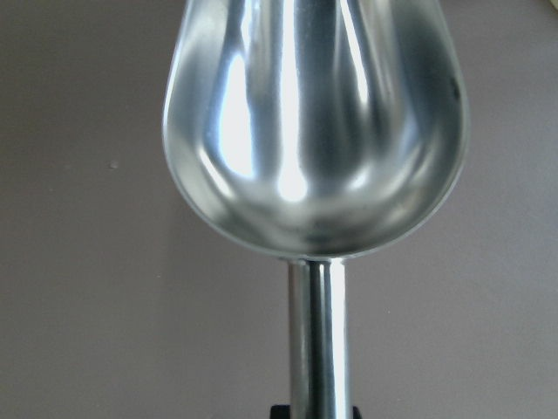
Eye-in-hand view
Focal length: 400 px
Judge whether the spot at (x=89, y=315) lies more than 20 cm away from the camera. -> yes
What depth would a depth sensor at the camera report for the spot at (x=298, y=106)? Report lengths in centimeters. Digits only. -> 14.8
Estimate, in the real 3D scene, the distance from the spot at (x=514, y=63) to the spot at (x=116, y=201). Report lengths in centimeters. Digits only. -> 33.7
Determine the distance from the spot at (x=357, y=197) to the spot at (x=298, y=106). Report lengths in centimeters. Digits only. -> 4.0
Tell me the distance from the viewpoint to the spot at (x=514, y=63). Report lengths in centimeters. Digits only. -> 32.1
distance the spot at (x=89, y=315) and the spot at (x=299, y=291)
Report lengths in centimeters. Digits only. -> 28.3
